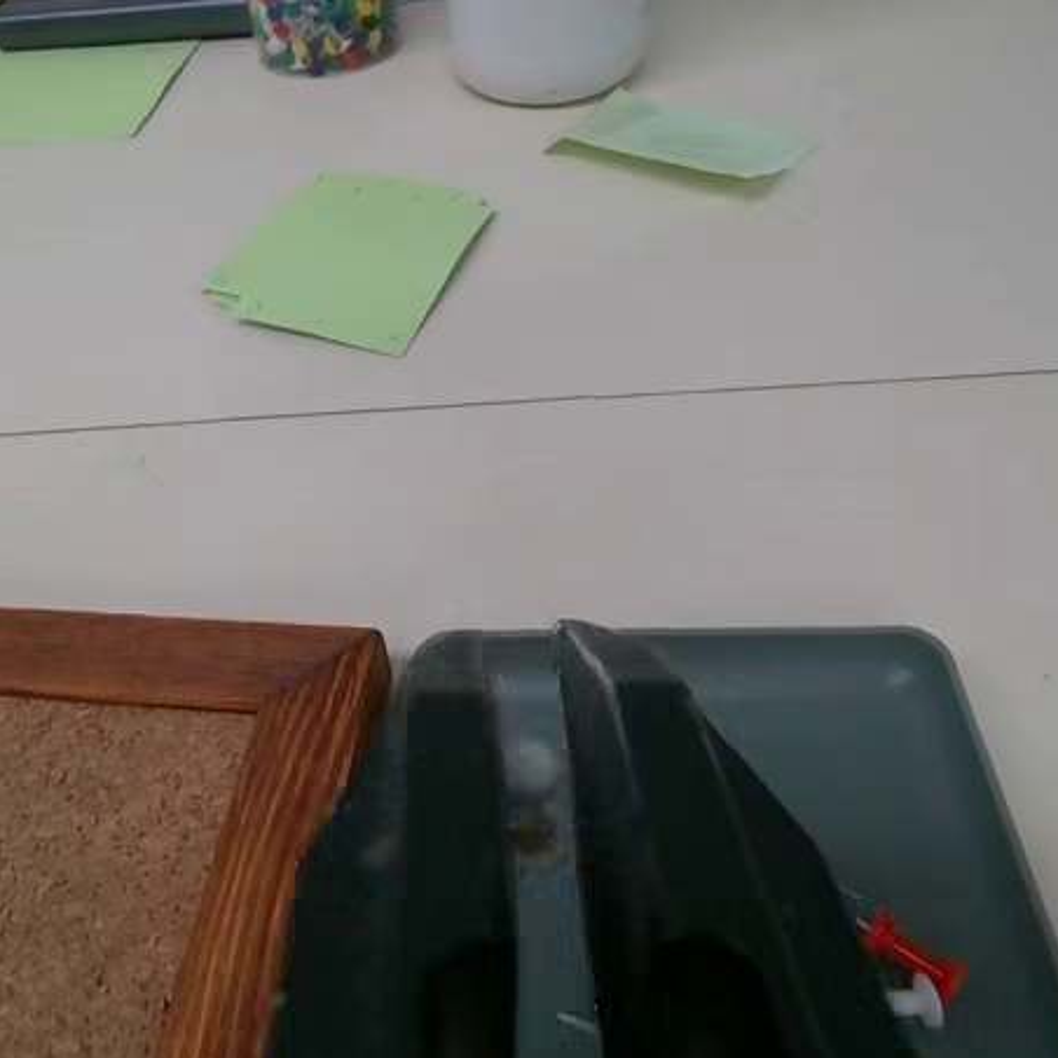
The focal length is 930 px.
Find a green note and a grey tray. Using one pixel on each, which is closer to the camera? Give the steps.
Green note: pixel (628, 127), depth ≈ 33.3 cm
Grey tray: pixel (853, 724), depth ≈ 16.3 cm
Comparison: 16.3 < 33.3
Answer: grey tray
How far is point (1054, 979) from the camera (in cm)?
13.1
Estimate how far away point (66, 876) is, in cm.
14.9
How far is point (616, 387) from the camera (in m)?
0.241
